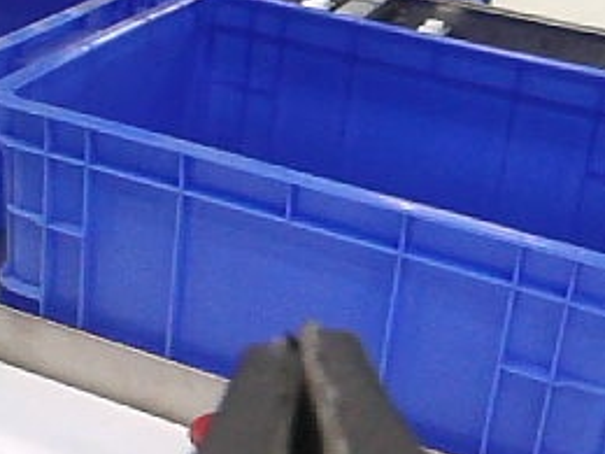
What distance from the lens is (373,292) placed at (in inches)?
24.70

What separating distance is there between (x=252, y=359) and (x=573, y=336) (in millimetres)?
500

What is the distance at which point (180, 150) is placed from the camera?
25.11 inches

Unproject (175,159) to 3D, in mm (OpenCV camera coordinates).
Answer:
(-71, -38, 639)

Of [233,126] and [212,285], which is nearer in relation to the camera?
[212,285]

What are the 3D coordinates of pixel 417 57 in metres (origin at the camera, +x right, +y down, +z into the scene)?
(0.086, -0.127, 0.845)

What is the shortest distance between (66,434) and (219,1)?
37.3 centimetres

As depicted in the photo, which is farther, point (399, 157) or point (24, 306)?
point (399, 157)

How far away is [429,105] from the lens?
0.854 m

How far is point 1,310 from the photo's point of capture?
731mm

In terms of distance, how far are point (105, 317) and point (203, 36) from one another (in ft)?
0.899

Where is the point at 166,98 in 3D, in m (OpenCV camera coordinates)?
(-0.104, -0.097, 0.863)

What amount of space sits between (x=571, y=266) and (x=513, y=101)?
283 mm

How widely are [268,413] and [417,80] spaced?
2.521 feet

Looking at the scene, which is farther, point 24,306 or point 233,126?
point 233,126

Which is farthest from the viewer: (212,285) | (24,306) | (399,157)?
(399,157)

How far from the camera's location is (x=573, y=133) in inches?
32.27

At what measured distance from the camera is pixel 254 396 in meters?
0.102

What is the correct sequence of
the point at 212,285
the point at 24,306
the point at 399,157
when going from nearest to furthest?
the point at 212,285 < the point at 24,306 < the point at 399,157

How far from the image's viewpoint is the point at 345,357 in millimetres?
110

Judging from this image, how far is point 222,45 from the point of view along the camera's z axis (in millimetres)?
899

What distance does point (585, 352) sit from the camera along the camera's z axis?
1.937 feet

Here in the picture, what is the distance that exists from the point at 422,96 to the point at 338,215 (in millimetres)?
268
